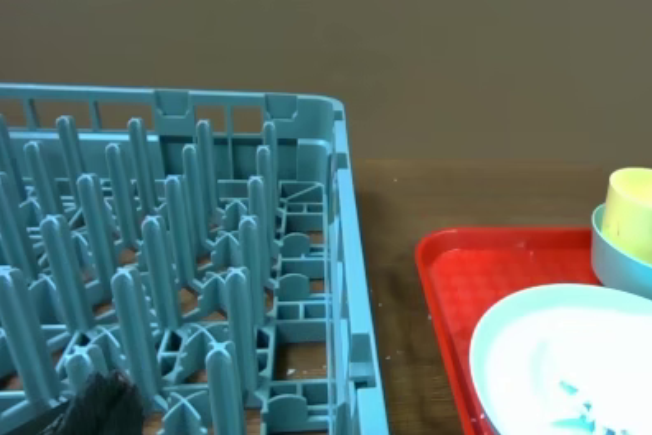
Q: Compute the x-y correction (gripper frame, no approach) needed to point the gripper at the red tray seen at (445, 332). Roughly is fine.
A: It's 1 inch right and 6 inches down.
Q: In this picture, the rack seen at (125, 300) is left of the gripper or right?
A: The rack seen at (125, 300)? left.
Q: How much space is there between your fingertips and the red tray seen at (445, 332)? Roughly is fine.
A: Approximately 10 inches.
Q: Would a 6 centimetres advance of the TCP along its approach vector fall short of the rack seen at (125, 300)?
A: Yes.
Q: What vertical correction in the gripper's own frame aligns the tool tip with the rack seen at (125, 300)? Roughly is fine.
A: You'd move 3 inches down.
